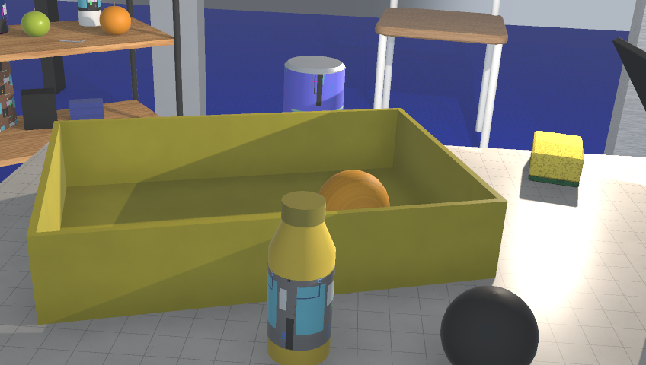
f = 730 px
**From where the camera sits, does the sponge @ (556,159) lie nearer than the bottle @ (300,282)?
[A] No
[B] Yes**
[A] No

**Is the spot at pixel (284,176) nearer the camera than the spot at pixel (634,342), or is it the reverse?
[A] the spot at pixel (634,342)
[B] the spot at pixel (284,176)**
[A] the spot at pixel (634,342)

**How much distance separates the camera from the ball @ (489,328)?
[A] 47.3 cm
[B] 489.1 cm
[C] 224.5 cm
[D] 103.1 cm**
[A] 47.3 cm

